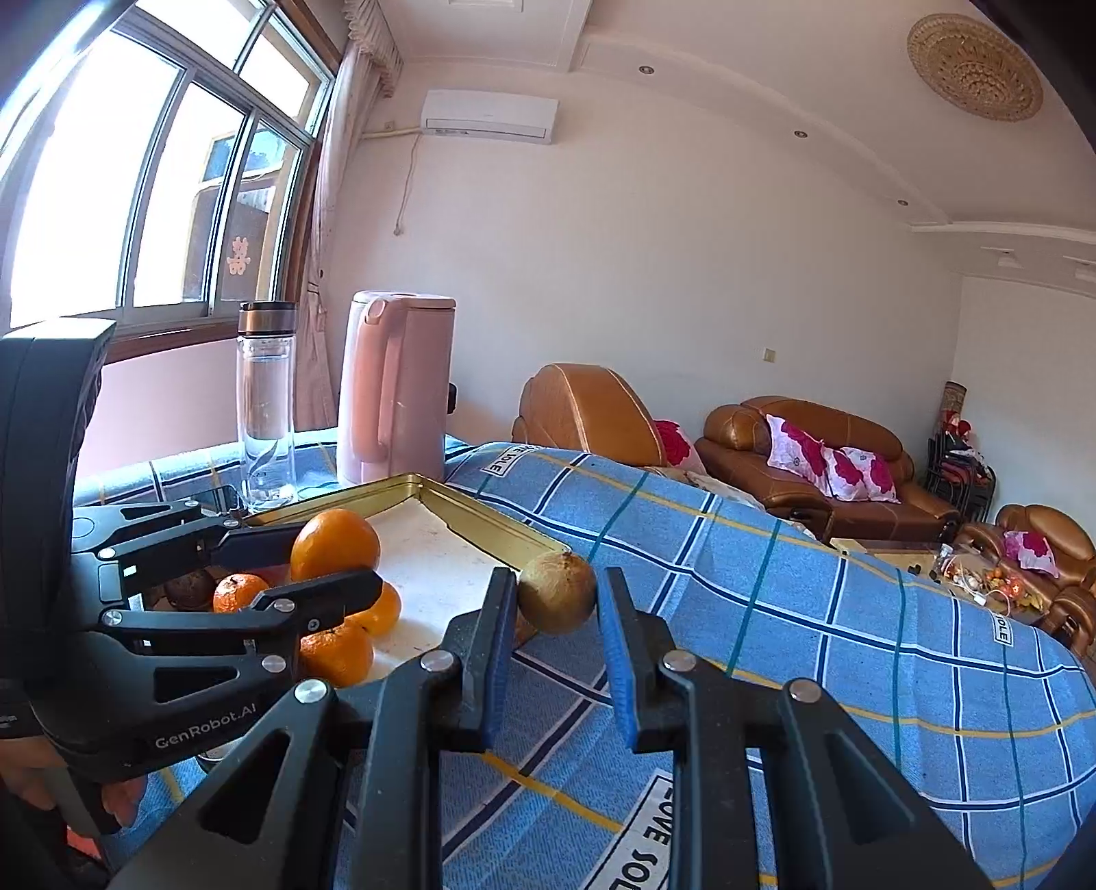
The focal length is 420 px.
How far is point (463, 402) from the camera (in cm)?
249.5
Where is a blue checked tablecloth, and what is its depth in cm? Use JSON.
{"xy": [823, 617], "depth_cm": 29.7}
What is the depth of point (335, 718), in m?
0.062
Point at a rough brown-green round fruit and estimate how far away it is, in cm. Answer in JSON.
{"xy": [557, 593], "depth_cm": 11.6}
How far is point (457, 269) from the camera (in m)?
2.221
